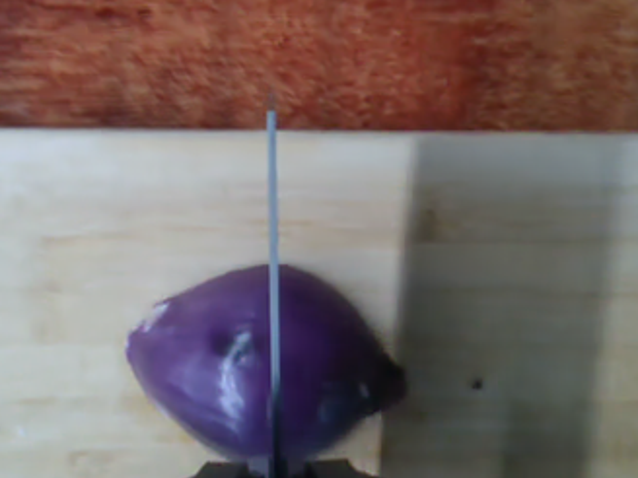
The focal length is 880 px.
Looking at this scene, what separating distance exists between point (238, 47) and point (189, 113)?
3.1 cm

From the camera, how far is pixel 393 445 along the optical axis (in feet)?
1.084

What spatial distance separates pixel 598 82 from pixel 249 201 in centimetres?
13.9

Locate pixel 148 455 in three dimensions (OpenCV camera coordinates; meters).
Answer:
(-0.064, 0.081, 0.327)

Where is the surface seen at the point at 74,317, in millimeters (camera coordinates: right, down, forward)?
(-90, 29, 321)

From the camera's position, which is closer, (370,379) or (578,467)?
(370,379)

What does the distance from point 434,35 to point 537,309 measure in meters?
0.109

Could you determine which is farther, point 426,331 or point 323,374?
point 426,331

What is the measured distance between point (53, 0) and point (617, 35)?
0.211m

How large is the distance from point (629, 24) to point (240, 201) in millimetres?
160

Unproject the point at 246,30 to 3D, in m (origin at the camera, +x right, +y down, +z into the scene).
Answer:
(-0.027, -0.078, 0.328)

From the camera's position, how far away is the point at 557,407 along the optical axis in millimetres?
331

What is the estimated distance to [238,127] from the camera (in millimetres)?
331

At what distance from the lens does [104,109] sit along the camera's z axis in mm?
329

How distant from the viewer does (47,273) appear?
31.9cm

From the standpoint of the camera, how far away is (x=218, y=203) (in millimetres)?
318

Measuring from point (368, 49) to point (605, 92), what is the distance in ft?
0.298

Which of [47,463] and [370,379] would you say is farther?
[47,463]

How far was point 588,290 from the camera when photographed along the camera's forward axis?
327 mm

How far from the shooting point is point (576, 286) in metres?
0.327

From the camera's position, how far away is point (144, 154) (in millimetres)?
316
